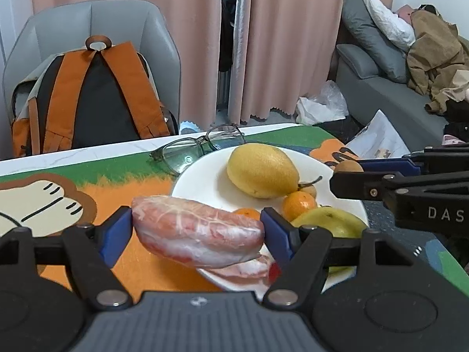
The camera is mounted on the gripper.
When rendering a z-buffer whose values increase with distance from the camera, which has the smaller value, the peeled pomelo segment or the mandarin at x=299, y=205?
a: the mandarin b: the peeled pomelo segment
b
If this photo were flipped top-to-bottom, would the peeled pomelo segment appear to the right or left of the mandarin at x=299, y=205?
a: left b: right
a
To reach the mandarin at x=299, y=205 starting at the peeled pomelo segment, which would be the wrong way to move in the image, right or left?
a: right b: left
b
